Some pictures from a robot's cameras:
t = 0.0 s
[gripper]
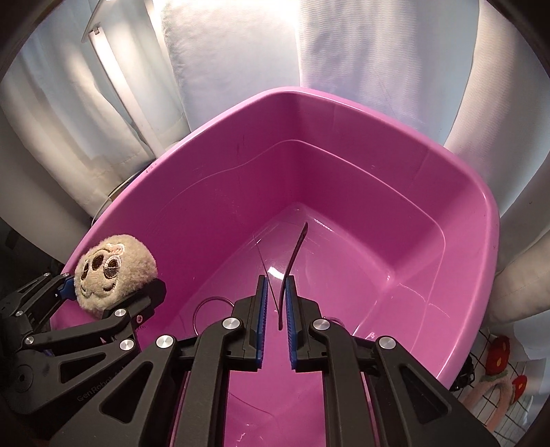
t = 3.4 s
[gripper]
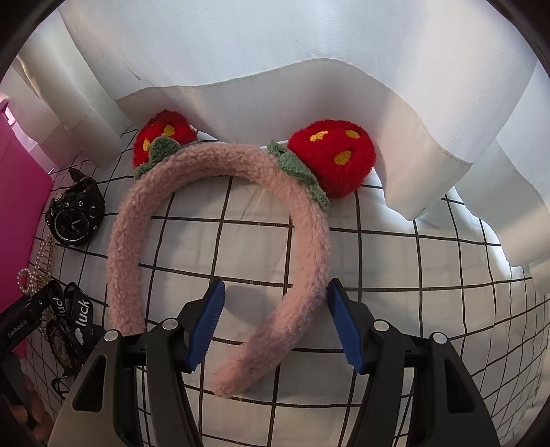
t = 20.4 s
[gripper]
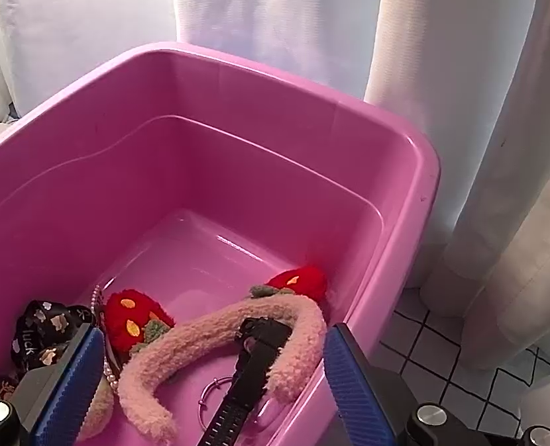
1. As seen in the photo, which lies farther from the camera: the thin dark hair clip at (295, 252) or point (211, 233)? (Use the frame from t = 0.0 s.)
The thin dark hair clip at (295, 252)
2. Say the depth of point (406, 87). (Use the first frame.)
11.5 cm
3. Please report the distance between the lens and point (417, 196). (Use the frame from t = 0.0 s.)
16.5 cm
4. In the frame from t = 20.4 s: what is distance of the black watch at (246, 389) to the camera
26.8 cm
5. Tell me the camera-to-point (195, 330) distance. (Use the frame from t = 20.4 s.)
31.6 cm
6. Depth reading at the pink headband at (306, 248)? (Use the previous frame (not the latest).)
11.0 cm
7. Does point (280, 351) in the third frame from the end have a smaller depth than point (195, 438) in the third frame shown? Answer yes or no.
Yes
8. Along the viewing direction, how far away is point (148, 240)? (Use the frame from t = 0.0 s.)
18.4 cm
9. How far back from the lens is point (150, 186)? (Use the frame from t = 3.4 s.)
12.6 cm
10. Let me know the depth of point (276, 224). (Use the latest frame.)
36.7 cm
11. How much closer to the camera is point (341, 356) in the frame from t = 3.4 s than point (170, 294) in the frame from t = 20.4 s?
25.9 cm
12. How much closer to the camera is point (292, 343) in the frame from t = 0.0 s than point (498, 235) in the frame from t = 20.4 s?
20.8 cm
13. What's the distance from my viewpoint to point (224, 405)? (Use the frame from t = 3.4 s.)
9.8 cm
